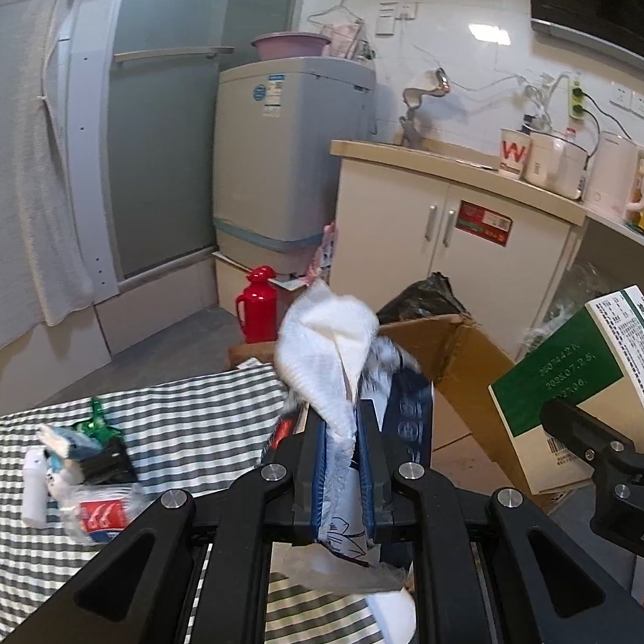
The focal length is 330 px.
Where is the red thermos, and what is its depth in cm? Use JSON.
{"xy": [259, 304], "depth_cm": 105.4}
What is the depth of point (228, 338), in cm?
130.9
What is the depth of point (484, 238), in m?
0.764
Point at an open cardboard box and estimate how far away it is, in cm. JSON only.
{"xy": [462, 356], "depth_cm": 45.3}
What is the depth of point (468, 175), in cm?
70.0
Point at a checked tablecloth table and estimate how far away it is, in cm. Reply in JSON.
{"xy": [183, 420], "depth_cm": 35.3}
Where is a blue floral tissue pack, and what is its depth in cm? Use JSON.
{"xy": [404, 414], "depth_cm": 13.9}
